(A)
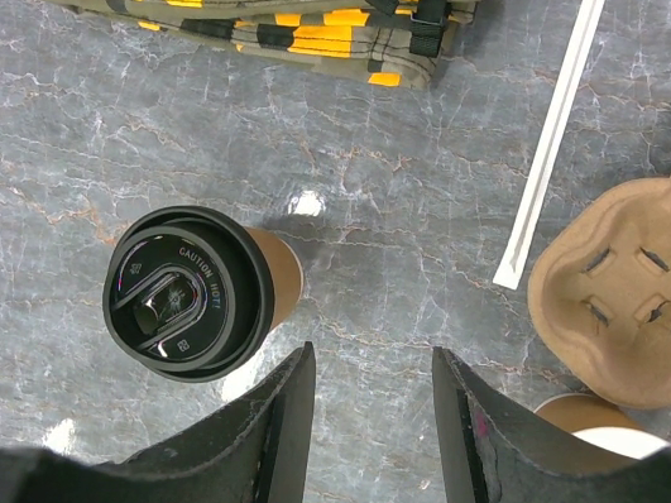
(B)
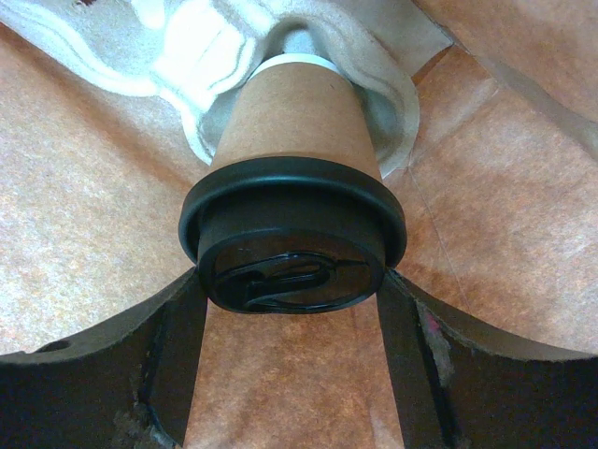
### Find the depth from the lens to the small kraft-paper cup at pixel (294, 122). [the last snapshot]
138 mm.

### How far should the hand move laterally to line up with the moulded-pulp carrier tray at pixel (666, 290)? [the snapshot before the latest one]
Right by 169 mm.

